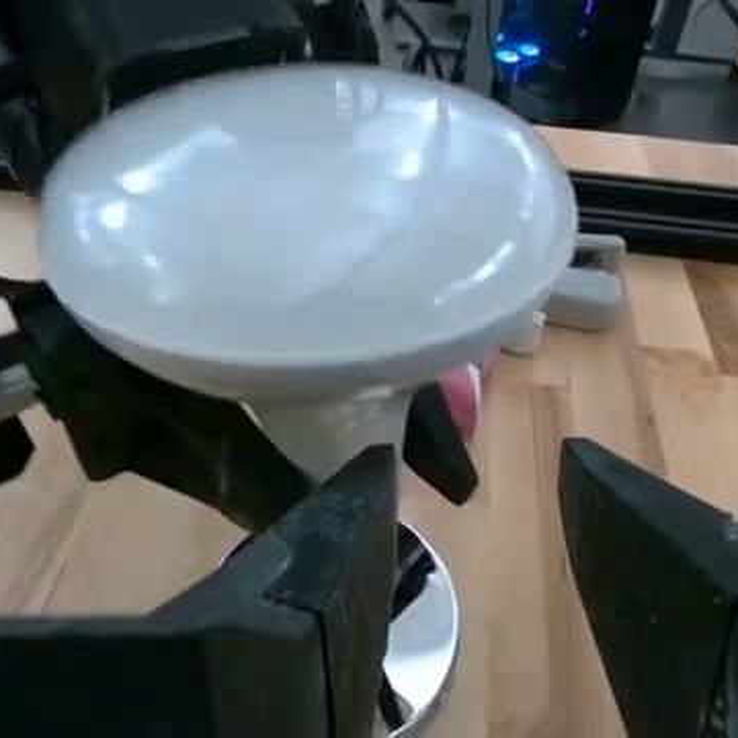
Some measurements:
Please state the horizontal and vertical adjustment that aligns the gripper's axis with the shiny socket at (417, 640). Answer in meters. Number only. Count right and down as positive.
(-0.011, 0.124)
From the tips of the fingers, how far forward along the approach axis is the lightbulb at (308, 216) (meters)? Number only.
0.015
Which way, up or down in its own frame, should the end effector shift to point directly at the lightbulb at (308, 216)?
up
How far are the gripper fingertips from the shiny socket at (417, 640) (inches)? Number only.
6.3
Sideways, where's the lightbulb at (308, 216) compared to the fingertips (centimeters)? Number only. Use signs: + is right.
-2.8
